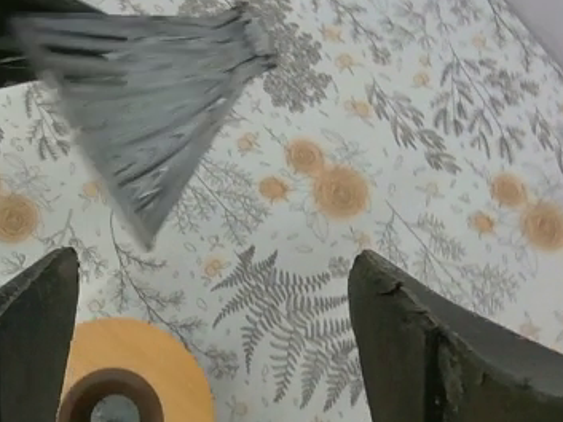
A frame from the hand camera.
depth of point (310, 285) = 499 millimetres
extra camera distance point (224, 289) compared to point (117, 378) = 129 millimetres
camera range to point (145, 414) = 365 millimetres
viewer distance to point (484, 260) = 523 millimetres
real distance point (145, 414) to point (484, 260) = 300 millimetres
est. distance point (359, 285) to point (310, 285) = 358 millimetres
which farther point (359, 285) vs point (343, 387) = point (343, 387)
